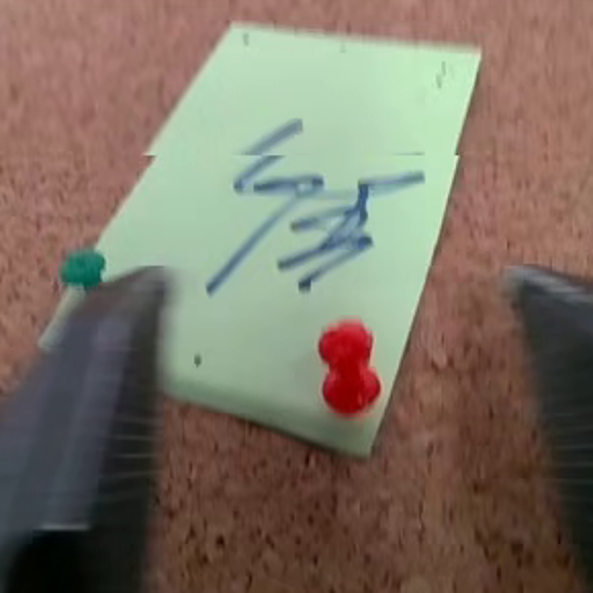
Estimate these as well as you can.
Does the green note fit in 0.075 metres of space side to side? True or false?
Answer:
True
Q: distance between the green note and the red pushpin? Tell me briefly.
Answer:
~0.030 metres
